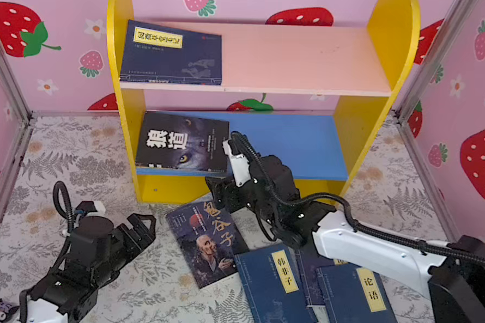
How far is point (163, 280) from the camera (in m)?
0.91
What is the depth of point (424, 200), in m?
1.05
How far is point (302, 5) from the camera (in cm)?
102.1
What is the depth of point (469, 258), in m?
0.49
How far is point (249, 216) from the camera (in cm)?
101.2
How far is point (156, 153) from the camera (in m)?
0.92
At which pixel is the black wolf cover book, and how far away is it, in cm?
(165, 141), 94.1 cm
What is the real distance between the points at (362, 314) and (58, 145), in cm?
90.0
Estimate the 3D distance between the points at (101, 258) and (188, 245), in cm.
32.9
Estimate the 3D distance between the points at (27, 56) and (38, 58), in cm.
3.0
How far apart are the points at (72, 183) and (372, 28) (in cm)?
81.8
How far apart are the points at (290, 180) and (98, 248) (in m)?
0.33
